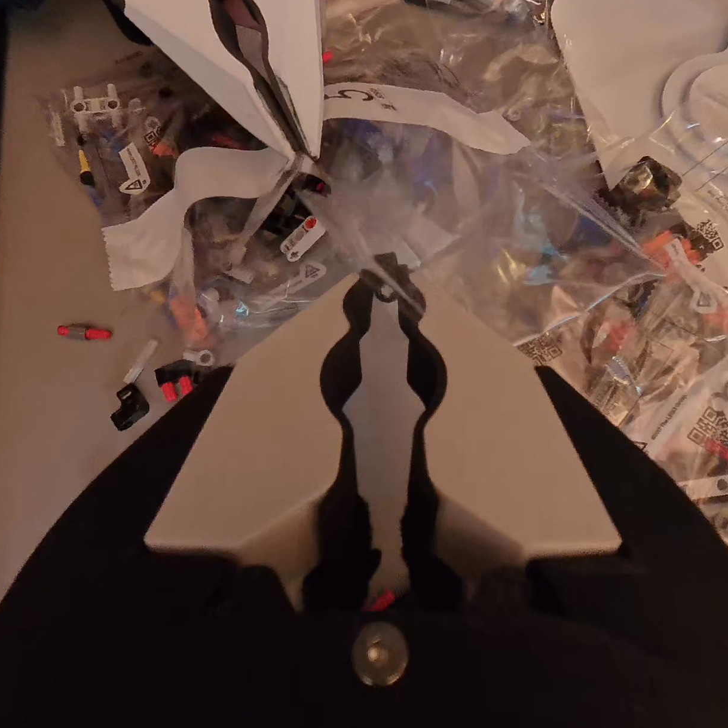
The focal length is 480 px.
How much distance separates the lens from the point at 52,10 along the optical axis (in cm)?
28.6

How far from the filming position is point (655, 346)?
0.210 metres

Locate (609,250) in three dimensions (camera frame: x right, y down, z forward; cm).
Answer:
(12.0, -5.6, 22.4)

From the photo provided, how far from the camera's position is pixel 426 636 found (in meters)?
0.054

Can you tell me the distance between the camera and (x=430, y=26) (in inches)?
10.68

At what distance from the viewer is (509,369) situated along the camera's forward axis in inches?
3.68

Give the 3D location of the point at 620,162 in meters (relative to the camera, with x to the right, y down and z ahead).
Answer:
(0.140, -0.111, 0.246)

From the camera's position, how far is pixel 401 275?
0.127 m

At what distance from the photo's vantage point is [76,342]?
0.790ft

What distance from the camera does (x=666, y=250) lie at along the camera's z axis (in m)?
0.219

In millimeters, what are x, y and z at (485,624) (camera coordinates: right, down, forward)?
(13, 28, 54)

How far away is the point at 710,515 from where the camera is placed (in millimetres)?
202
